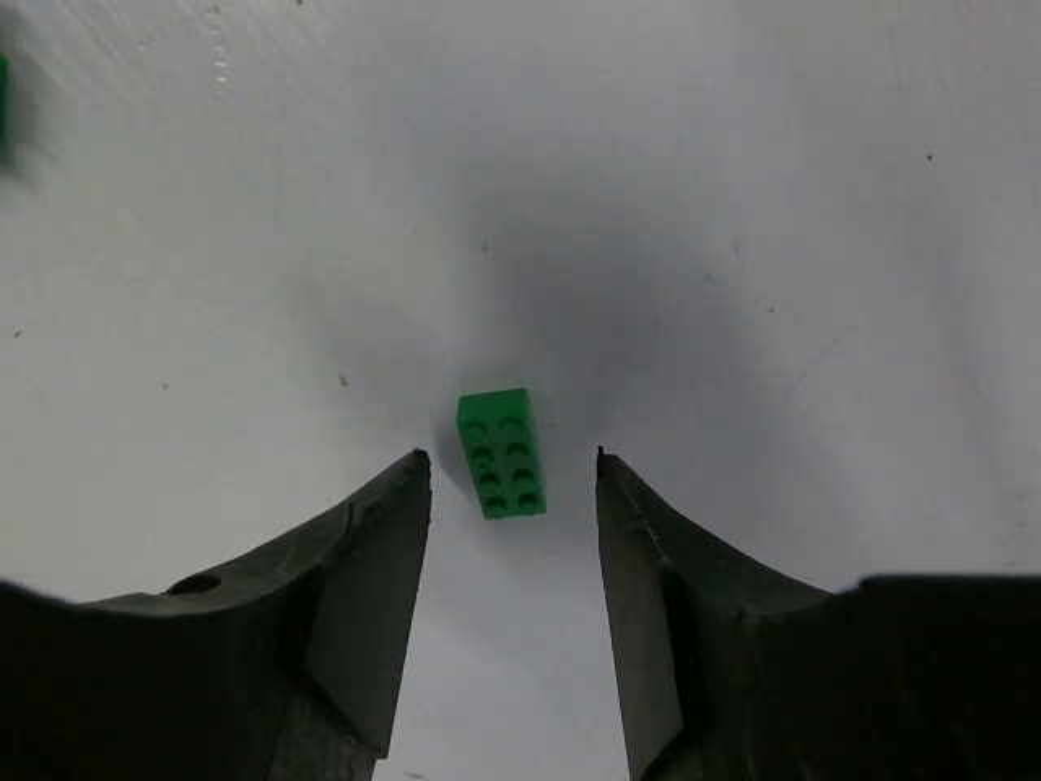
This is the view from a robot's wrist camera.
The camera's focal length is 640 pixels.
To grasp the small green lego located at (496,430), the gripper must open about 16 millimeters.
